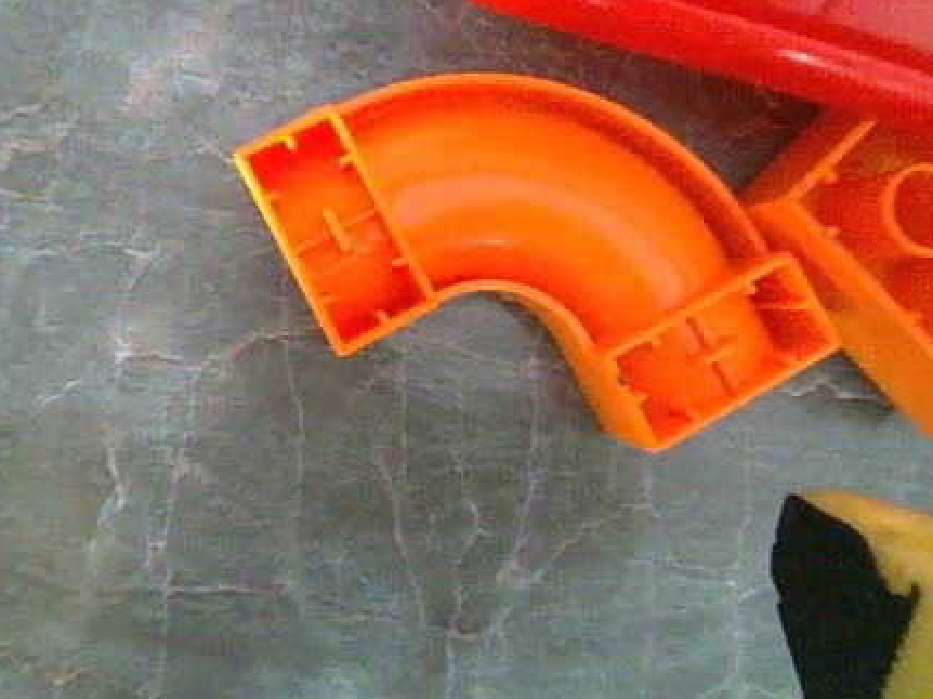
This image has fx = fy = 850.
Measured at the fingertips, my distance to the orange curved lego at pixel <412, 195> is 5 centimeters.
